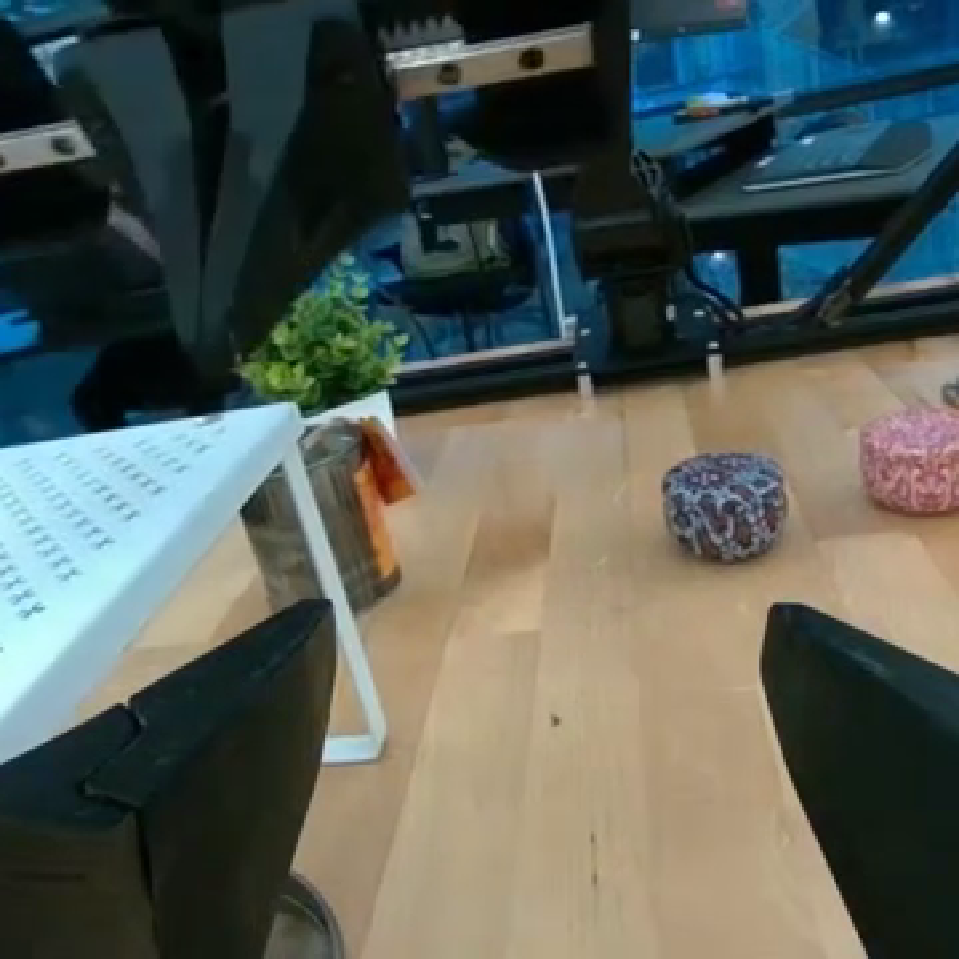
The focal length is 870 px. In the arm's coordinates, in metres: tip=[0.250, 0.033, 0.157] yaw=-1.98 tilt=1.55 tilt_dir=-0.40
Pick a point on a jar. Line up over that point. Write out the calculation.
Jar: pixel (368, 523)
Where the gripper would land: below the picture
Offset right in the picture ≈ -0.090 m
Offset up in the picture ≈ 0.344 m
Picture right, in the arm's axes = (cos(yaw), sin(yaw)) = (cos(-1.98), sin(-1.98)) = (-0.398, -0.917)
Picture up, in the arm's axes = (-sin(yaw), cos(yaw)) = (0.917, -0.398)
Move = offset right * picture right + offset up * picture up = -0.090 * (-0.398, -0.917) + 0.344 * (0.917, -0.398) = (0.351, -0.054) m
Goal = tip + move = (0.250, 0.033) + (0.351, -0.054) = (0.601, -0.021) m
Length of the move = sqrt(0.351^2 + (-0.054)^2) = 0.355 m
Lined up before moving (within 0.02 m)? 0.355 >= 0.02, so no
